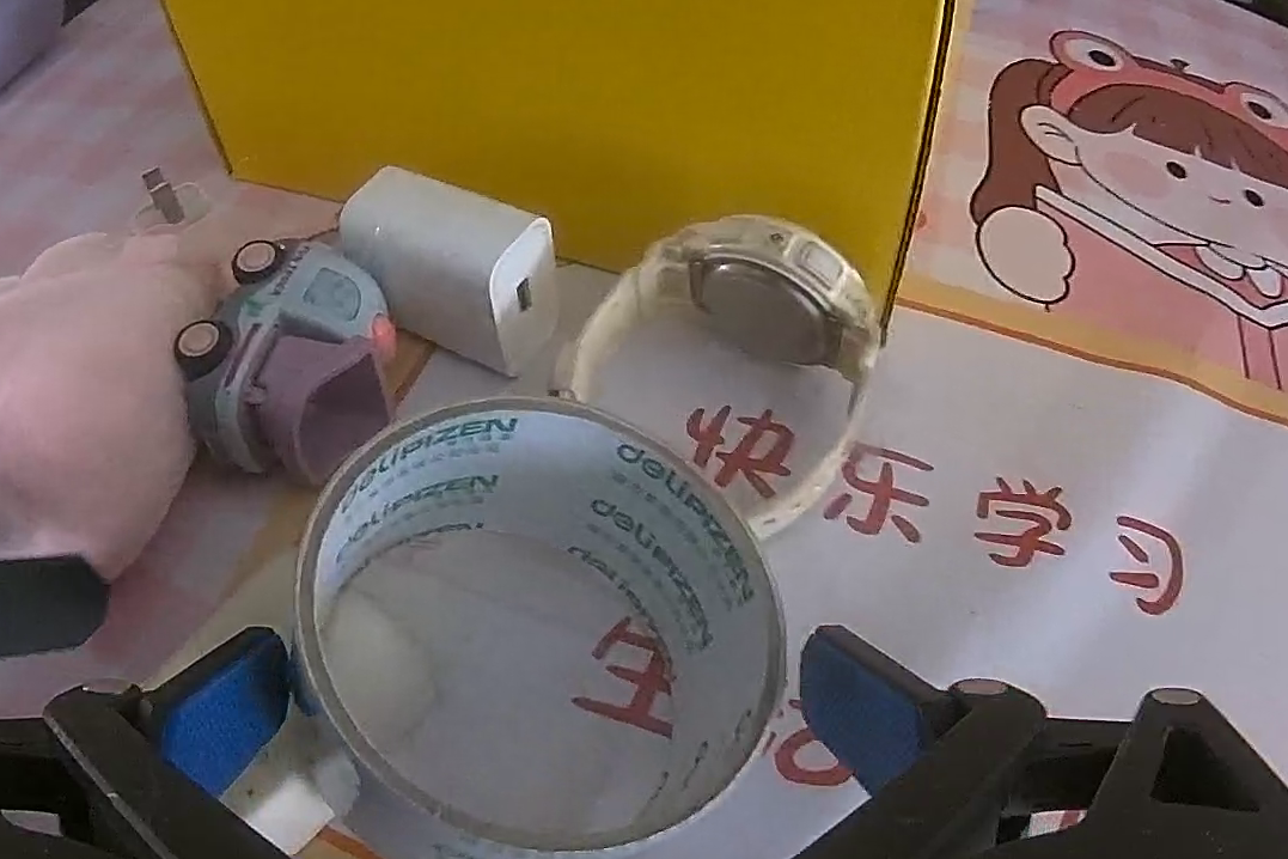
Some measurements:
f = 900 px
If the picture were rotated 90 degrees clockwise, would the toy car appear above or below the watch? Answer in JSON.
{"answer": "above"}
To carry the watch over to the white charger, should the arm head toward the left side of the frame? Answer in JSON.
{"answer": "yes"}
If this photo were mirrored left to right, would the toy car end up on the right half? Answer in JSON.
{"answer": "yes"}
